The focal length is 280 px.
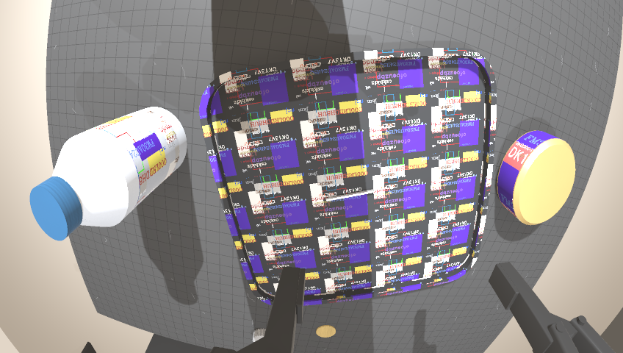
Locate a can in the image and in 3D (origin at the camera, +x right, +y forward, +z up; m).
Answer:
(536, 176), at (0.189, 0.187, 0.000)

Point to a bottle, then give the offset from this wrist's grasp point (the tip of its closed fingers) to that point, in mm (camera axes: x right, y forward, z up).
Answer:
(109, 171), offset (-147, 8, 47)

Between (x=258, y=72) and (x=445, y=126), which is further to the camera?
(x=445, y=126)

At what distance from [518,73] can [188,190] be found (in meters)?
0.303

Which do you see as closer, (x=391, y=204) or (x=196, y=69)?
(x=196, y=69)

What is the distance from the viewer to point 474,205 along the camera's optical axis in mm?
232

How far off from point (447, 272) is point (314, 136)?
7.77 inches

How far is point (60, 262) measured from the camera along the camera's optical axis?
1319mm

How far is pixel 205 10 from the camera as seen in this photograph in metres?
0.173

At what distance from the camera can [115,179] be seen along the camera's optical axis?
0.124 m

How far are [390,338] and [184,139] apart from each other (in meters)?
0.322

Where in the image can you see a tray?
(350, 146)

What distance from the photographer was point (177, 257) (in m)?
0.256

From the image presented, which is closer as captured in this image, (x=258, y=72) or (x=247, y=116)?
(x=258, y=72)

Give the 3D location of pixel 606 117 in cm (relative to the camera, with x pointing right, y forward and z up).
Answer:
(34.4, 19.7, 6.9)

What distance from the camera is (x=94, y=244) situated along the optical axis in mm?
254

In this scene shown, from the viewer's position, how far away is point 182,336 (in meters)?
0.309

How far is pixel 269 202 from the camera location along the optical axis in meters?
0.228

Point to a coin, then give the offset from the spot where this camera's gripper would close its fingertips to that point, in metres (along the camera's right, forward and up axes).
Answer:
(325, 331), offset (-0.026, 0.181, -0.134)

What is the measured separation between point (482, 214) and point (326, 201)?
144 mm

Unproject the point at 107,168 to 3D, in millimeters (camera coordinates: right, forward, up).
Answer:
(-106, 121, 4)
